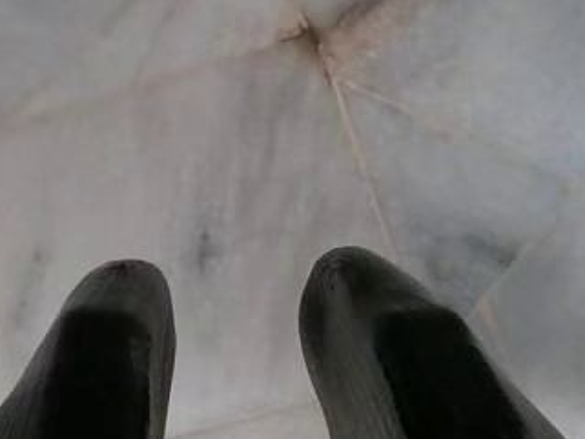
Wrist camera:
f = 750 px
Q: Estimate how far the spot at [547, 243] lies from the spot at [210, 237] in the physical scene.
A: ~294 mm
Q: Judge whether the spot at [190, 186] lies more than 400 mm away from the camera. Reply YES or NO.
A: YES
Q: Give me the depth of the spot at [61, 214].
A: ~685 mm
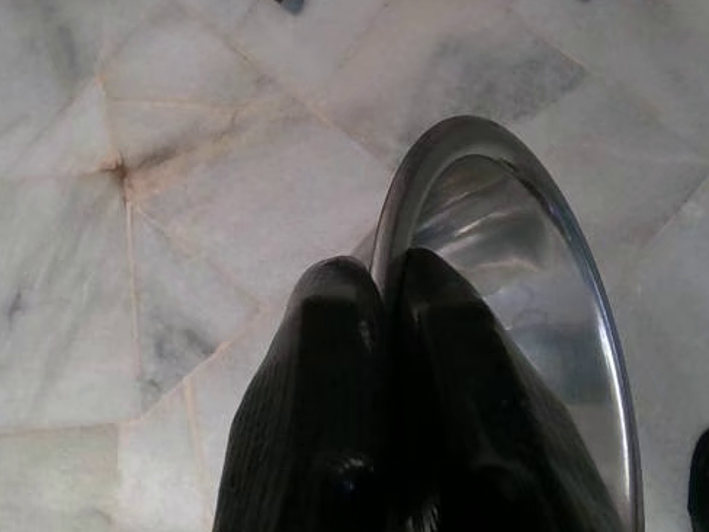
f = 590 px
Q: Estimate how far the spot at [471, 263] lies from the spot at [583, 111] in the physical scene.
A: ~618 mm
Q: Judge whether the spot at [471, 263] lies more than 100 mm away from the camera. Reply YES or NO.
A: YES
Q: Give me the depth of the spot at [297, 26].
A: ~757 mm
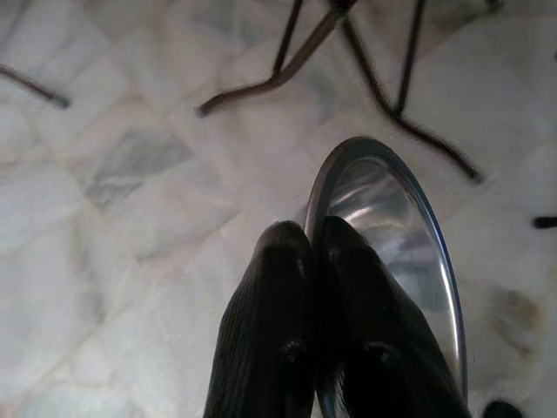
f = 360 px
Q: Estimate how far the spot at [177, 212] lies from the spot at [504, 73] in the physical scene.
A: ~838 mm
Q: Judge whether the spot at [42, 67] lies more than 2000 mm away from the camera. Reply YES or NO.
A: NO
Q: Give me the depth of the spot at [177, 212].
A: ~795 mm
